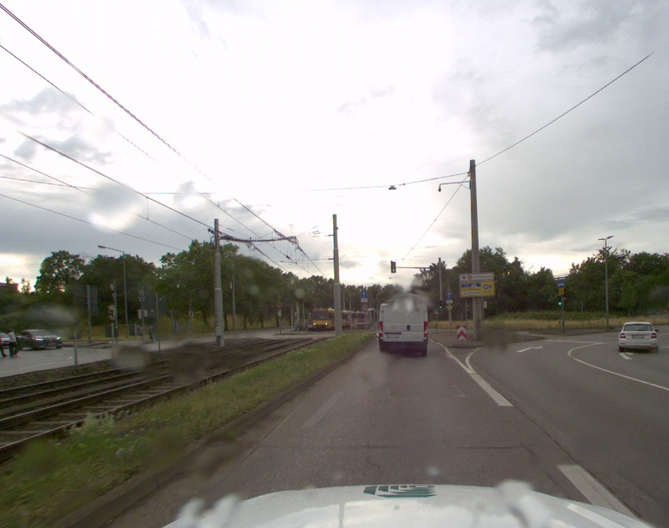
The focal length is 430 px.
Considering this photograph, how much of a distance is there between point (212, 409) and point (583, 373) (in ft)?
31.5

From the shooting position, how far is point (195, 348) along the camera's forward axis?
2629cm

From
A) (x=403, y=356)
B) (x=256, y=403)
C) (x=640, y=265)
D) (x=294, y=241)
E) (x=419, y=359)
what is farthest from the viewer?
(x=640, y=265)

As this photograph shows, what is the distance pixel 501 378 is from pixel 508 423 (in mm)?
4666

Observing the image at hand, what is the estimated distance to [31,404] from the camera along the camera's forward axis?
9.27m

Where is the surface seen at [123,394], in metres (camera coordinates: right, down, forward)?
(-4.86, 3.05, 10.59)

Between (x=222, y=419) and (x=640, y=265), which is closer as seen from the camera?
(x=222, y=419)

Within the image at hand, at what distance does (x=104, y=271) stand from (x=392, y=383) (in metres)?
88.5

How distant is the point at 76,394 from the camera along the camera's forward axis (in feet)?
34.3

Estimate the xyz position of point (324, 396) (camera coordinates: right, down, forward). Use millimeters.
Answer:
(-159, 2560, 8322)

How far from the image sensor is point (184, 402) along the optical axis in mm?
7147

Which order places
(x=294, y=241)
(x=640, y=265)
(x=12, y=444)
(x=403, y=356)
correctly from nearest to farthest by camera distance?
(x=12, y=444) → (x=403, y=356) → (x=294, y=241) → (x=640, y=265)

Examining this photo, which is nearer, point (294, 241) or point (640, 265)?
point (294, 241)

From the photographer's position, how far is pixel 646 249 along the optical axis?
6864cm

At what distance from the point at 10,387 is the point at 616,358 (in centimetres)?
1931

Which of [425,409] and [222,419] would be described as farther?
[425,409]

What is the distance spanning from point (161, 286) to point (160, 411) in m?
76.3

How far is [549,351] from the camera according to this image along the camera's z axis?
1801 cm

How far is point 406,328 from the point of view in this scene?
1667 cm

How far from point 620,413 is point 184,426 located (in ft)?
20.8

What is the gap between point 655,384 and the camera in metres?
8.46

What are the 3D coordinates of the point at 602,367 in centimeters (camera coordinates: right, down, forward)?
(816, 303, 1190)

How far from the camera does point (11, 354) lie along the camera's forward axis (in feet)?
105
